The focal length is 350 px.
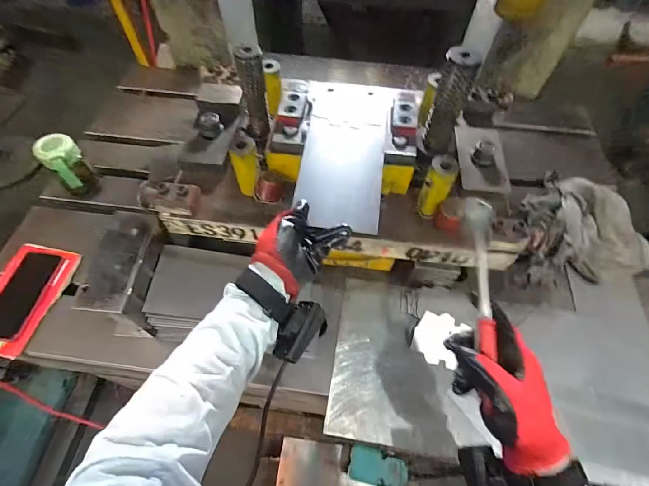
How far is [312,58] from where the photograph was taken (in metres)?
1.428

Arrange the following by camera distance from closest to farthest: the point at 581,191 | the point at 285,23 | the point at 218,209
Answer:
the point at 218,209 < the point at 581,191 < the point at 285,23

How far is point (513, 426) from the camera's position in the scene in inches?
12.40

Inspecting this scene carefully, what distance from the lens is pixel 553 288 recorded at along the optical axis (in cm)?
63.4

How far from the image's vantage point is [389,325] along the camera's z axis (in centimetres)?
60.4

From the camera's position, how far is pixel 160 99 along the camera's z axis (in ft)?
3.122

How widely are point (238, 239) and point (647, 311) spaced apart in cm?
74.9

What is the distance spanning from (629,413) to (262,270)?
0.612m

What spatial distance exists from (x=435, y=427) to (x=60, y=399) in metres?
1.398

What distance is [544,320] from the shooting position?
61.9cm

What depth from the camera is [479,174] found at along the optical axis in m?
0.593

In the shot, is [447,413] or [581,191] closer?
[447,413]

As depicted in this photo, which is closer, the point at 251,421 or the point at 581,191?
the point at 581,191

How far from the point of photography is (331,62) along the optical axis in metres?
1.436

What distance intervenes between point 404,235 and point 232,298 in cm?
30.4

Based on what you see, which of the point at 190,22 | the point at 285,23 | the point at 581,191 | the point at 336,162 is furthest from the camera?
the point at 285,23

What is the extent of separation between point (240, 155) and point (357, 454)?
107.2cm

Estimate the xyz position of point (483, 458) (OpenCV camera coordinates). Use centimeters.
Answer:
(15.5, 21.0, 33.8)

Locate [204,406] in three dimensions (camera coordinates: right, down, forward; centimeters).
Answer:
(-10.3, 14.1, 29.9)

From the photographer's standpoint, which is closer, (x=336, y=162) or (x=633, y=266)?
(x=336, y=162)

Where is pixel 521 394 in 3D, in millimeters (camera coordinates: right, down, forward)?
(181, 139, 319)

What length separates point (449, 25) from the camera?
4.751 ft

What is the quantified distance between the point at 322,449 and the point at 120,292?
3.299ft
